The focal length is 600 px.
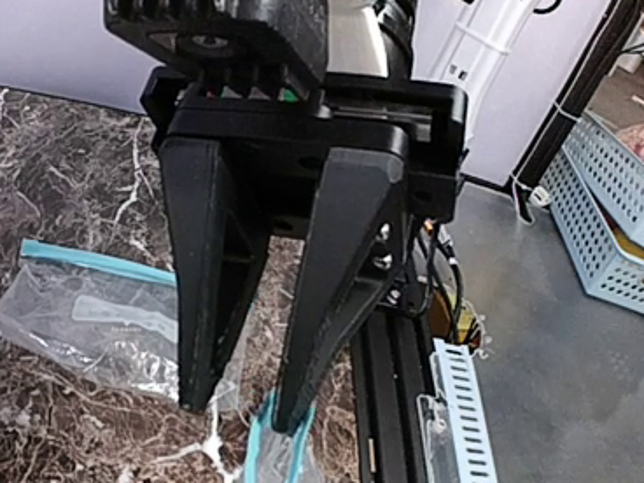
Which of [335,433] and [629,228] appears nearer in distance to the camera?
[335,433]

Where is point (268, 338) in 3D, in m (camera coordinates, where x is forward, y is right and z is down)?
(0.490, -0.044, 0.080)

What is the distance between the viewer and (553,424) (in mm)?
534

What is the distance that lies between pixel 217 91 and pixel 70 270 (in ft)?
1.10

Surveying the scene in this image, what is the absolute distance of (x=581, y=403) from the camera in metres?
0.57

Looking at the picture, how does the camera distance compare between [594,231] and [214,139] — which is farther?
[594,231]

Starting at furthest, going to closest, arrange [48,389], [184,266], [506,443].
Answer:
[506,443]
[48,389]
[184,266]

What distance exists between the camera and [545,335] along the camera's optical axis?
2.077 feet

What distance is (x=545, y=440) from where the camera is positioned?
1.683ft

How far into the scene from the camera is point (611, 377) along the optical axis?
624 mm

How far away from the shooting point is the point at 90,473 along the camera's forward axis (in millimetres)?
344

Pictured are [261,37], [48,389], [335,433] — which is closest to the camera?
[261,37]

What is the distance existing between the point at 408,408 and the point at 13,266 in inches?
13.73

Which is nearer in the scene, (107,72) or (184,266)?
(184,266)

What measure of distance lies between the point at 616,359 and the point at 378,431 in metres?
0.37

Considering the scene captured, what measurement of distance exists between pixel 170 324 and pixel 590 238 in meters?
0.56

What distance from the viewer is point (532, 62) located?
0.74m

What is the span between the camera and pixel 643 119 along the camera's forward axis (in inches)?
29.44

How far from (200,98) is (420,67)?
620mm

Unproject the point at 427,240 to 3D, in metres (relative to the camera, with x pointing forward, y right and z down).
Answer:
(0.658, 0.117, -0.002)

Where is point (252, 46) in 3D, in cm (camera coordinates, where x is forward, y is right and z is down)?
(12.1, -1.4, -4.1)

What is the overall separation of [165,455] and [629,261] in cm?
59.4

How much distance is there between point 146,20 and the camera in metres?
0.10
